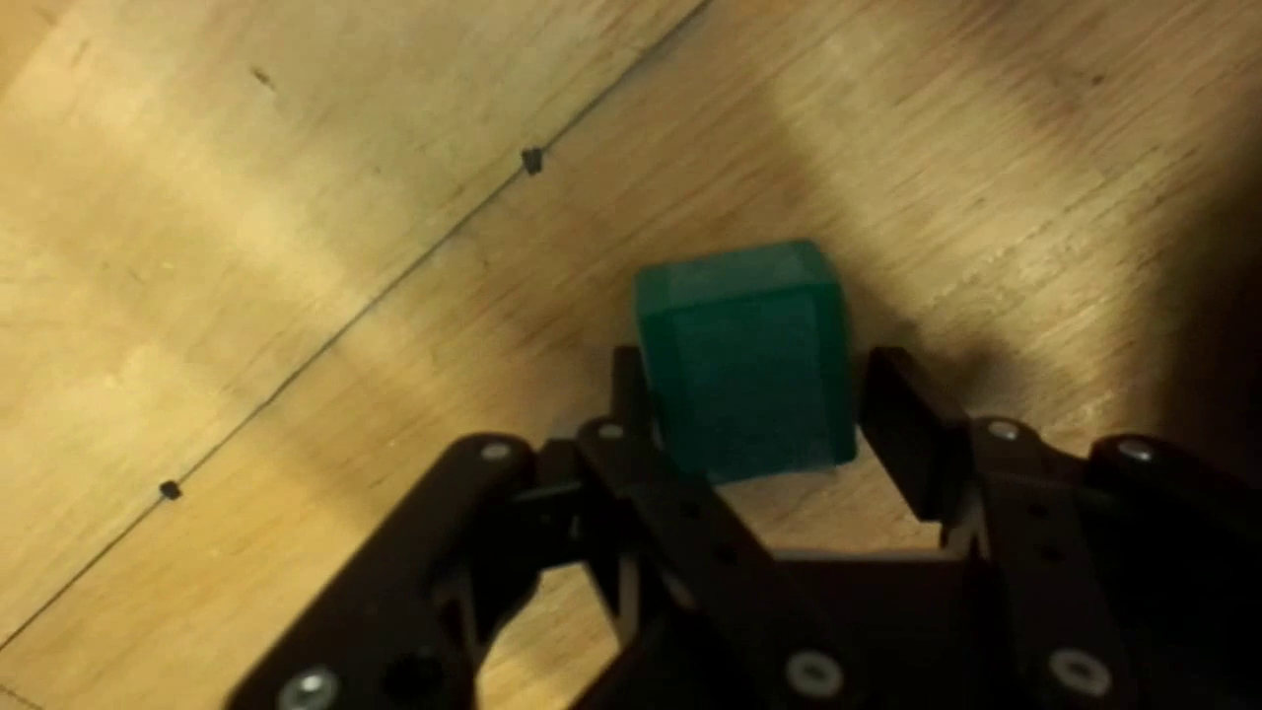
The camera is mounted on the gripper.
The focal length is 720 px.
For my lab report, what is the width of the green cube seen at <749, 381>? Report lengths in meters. About 0.041 m.
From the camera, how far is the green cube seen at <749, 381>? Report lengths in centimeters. About 14.7 cm.
